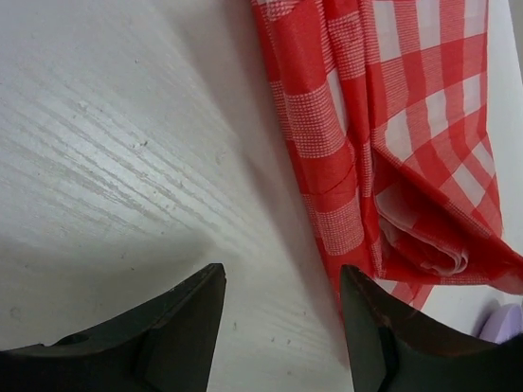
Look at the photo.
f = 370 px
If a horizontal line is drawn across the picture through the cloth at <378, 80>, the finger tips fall below it.
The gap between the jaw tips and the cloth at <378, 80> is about 0.105 meters.
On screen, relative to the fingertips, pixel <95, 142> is higher.
